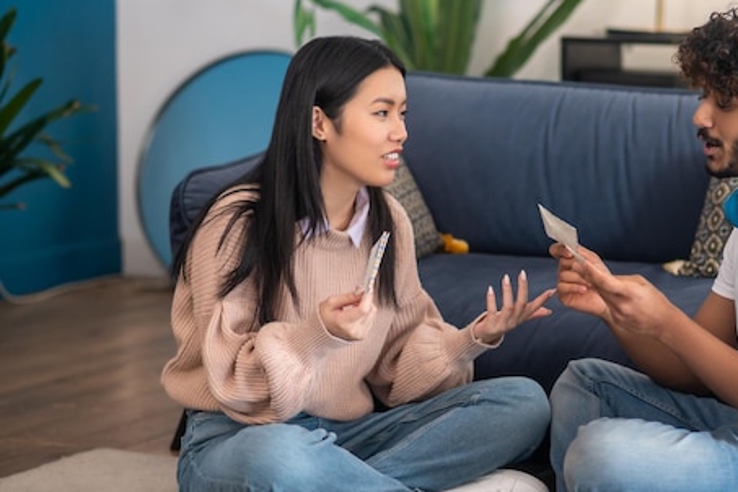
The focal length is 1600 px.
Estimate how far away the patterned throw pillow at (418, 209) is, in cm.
363.9
